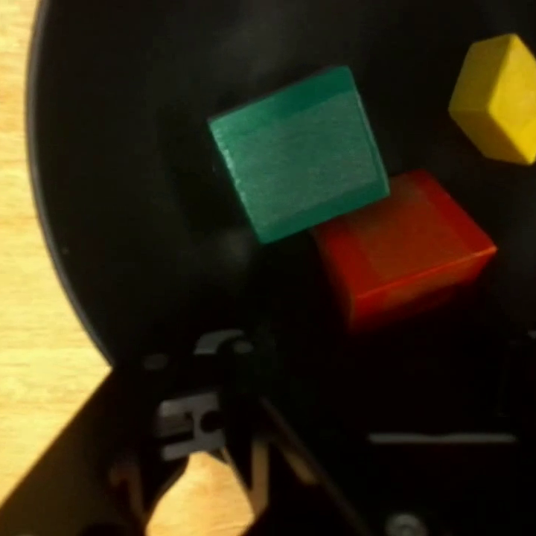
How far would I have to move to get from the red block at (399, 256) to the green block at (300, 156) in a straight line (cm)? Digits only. 3.8
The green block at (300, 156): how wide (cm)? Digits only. 3.6
